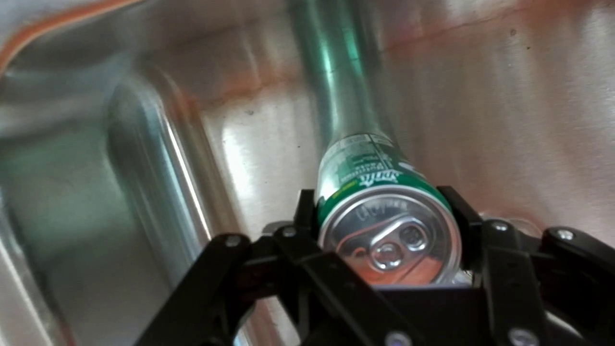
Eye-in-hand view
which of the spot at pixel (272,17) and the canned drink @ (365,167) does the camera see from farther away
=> spot at pixel (272,17)
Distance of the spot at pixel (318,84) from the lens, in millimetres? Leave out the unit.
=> 229
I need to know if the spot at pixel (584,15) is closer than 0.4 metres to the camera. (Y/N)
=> Y.
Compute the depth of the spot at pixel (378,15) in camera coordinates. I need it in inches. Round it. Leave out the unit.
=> 8
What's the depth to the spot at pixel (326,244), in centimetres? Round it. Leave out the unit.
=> 13
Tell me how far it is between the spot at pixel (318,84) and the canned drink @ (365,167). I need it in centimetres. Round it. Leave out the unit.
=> 10
